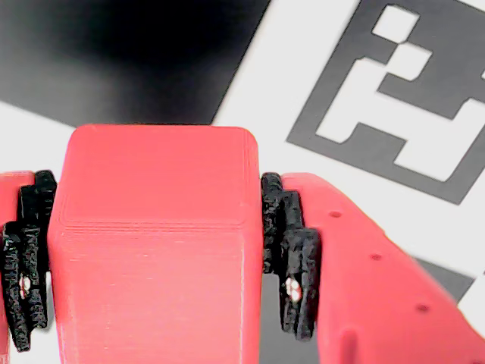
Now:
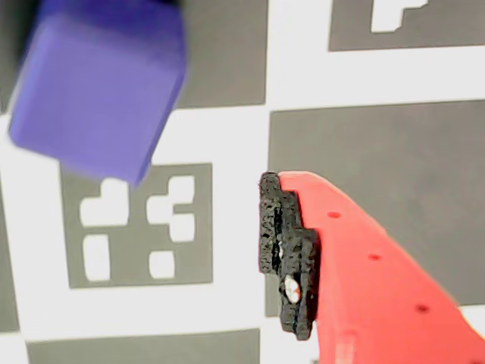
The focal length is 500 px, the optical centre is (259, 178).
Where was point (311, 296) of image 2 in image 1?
on the gripper
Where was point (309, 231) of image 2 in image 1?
on the gripper
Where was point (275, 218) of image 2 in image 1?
moved
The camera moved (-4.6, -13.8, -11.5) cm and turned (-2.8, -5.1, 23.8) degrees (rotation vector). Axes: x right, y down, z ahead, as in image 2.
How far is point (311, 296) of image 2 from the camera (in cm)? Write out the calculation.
Same point in image 1: it moves with the camera, so can't triangulate
Depth by eye ~ 10.1 cm
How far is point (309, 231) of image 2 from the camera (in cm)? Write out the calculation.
Same point in image 1: it moves with the camera, so can't triangulate
Depth by eye ~ 10.3 cm
